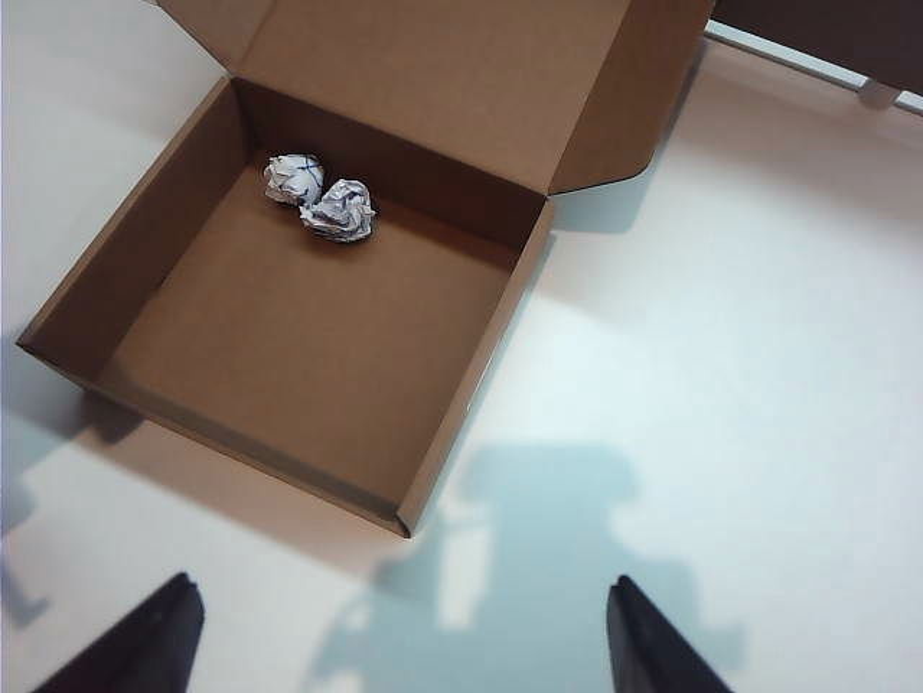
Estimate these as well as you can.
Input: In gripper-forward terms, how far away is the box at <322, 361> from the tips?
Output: The box at <322, 361>: 0.251 meters.
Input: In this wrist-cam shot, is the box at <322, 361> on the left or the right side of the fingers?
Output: I'd say left.
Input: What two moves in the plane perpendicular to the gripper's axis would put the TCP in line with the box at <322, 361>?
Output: Go 0.081 meters left and 0.123 meters down.
